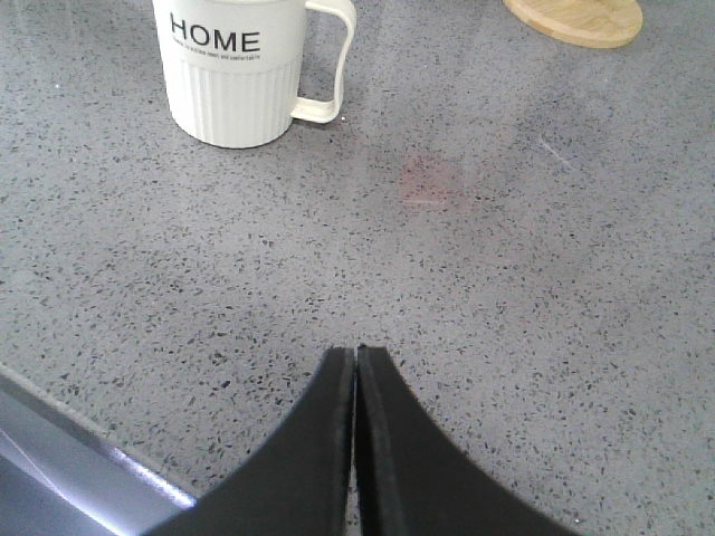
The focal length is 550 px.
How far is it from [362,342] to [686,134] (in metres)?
0.325

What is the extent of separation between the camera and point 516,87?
418 millimetres

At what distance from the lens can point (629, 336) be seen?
0.958ft

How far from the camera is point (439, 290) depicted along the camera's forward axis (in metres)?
0.289

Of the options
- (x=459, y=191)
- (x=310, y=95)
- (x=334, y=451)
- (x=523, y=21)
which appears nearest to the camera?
(x=334, y=451)

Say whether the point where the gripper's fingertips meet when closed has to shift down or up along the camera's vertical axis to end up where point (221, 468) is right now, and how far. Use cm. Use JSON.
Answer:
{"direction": "down", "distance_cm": 5.2}

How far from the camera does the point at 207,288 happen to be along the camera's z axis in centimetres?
26.5

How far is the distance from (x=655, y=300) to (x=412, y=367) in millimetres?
155

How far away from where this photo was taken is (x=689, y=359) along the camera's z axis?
11.46 inches

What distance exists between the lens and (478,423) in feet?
0.804

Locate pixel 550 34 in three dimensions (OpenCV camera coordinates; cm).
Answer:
(16.8, -18.9, 47.4)

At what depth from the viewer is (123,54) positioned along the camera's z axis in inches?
13.86

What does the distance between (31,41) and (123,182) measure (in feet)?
0.424

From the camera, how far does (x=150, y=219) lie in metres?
0.283

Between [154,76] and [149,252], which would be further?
[154,76]

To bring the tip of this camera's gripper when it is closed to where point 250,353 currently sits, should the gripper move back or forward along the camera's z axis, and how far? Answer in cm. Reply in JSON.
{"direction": "forward", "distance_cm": 13.1}

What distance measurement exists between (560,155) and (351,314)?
0.204 metres

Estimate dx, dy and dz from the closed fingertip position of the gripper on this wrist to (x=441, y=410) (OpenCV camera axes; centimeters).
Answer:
(3.6, 3.7, 12.9)

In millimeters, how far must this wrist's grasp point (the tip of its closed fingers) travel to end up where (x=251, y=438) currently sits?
125

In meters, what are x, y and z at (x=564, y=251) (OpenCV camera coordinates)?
(0.124, -0.002, 0.324)

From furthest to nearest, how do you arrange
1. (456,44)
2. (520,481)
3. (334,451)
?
1. (456,44)
2. (520,481)
3. (334,451)

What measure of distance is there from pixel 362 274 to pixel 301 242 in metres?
0.037

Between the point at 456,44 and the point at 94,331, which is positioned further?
the point at 456,44

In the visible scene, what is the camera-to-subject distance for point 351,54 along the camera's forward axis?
0.407 meters

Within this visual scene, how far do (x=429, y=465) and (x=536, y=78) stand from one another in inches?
16.47

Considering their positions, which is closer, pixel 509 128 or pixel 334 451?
pixel 334 451

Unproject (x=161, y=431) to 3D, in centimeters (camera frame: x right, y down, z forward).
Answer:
(-7.7, 7.1, 22.2)
